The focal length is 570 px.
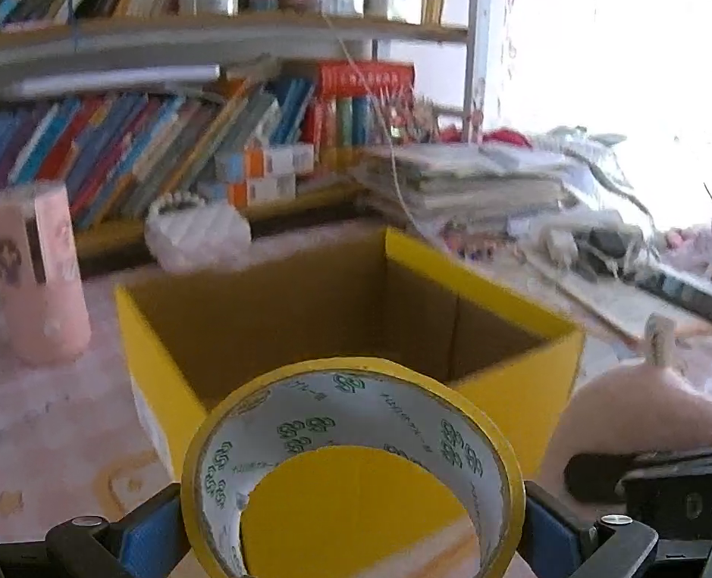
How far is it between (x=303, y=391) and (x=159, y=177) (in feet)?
2.359

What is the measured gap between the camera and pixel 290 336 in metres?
0.474

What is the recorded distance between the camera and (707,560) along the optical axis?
0.070 metres

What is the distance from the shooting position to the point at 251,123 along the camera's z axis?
0.846m

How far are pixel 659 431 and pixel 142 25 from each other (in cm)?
71.3

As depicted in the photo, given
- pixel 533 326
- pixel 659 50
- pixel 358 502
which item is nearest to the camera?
pixel 358 502

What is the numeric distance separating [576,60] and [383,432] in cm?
182.5

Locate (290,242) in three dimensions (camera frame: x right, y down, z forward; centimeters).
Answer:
(-9.4, -6.7, 80.7)

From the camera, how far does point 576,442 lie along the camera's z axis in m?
0.193

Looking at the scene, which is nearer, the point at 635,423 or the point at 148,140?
the point at 635,423

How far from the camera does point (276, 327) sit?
1.513 feet

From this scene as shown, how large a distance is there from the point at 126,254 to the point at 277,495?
591 mm

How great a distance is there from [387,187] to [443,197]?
0.092m

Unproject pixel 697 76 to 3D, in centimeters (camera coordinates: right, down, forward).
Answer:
(166.0, -109.9, 228.9)

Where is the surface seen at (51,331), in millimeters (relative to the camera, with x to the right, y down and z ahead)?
(-283, 33, 475)

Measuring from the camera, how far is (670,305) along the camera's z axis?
65.0cm

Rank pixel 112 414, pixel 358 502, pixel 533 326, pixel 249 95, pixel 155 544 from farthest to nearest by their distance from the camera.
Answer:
1. pixel 249 95
2. pixel 112 414
3. pixel 533 326
4. pixel 358 502
5. pixel 155 544

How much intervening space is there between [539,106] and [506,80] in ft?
0.604

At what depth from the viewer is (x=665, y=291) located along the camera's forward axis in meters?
0.671

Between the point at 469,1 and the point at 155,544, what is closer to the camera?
the point at 155,544

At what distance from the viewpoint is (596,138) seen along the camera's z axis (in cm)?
166.2

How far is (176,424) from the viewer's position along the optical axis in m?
0.293

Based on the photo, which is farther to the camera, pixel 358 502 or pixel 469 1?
pixel 469 1
